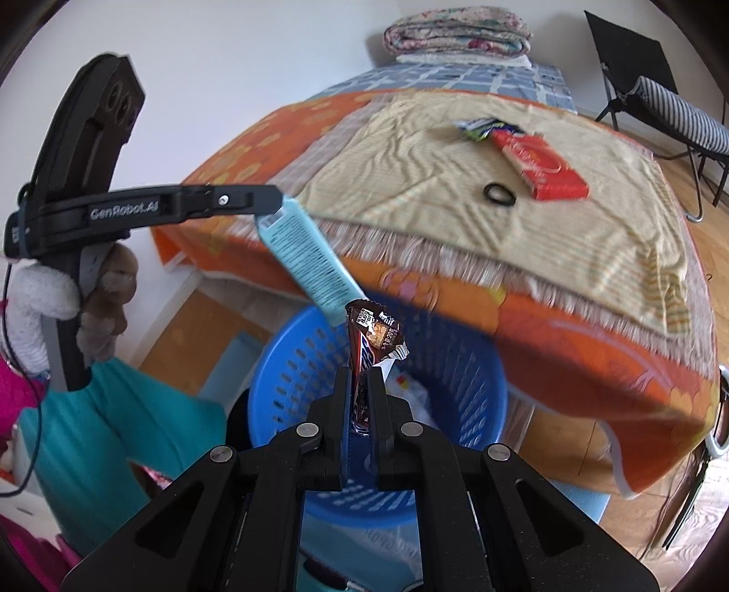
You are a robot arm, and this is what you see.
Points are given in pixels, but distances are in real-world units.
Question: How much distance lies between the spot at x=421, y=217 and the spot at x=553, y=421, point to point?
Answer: ~16.5 in

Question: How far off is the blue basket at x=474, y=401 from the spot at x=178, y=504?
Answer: ~12.0 in

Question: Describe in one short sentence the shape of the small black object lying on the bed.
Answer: It is a ring.

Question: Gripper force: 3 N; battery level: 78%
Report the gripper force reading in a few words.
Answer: 3 N

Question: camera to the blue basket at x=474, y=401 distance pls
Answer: ~11.3 in

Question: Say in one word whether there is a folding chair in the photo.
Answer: Yes

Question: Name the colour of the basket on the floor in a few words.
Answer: Bright blue

